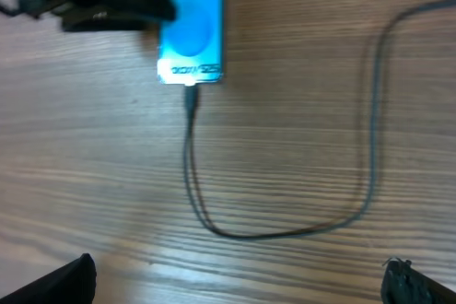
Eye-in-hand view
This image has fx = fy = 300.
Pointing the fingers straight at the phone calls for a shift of 2.0 in left and 1.8 in up.
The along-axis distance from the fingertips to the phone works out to 9.8 in.
